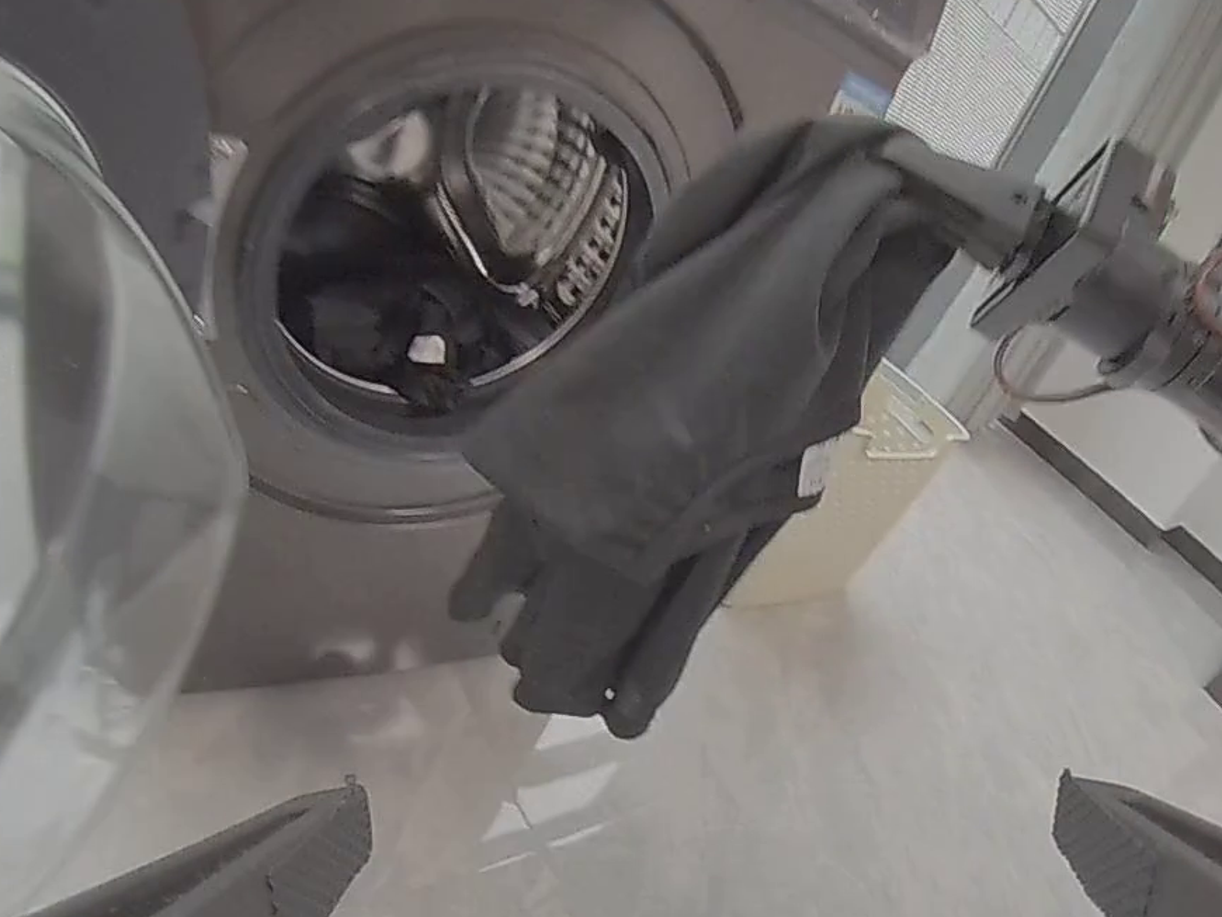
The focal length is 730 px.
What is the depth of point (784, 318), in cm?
27.2
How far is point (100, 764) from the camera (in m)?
0.238
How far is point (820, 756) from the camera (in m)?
0.902
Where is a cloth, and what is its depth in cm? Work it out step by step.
Location: (646, 455)
Opposite edges: (587, 326), (815, 496)
Span in pixels = sqrt((815 - 587)**2 + (496 - 326)**2) = 284 px
Actual span ~ 12.1 cm
Depth = focal length * actual span / span in pixels = 730 * 12.1 / 284 = 31.1 cm
